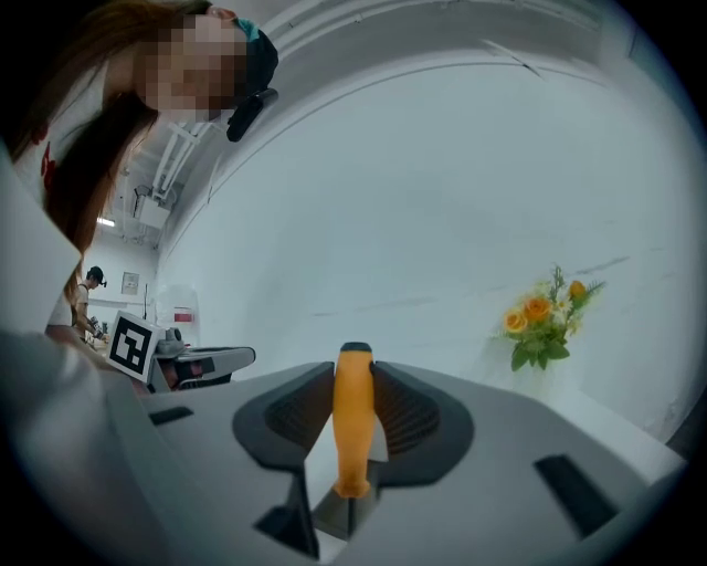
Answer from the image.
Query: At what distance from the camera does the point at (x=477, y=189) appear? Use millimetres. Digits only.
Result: 338
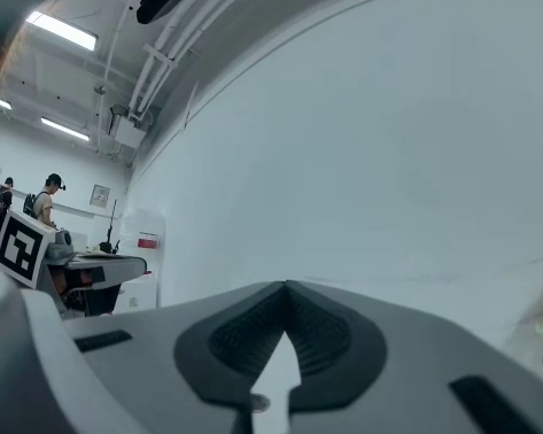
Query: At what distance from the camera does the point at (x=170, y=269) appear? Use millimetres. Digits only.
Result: 907
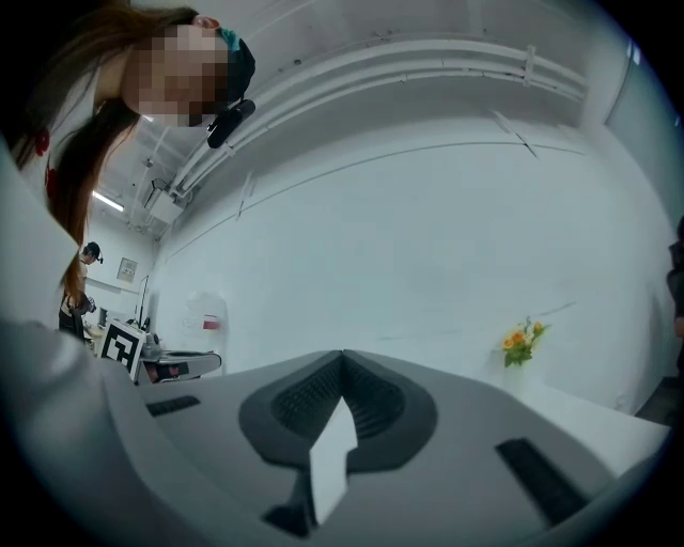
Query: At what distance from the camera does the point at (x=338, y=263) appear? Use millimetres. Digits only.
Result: 787
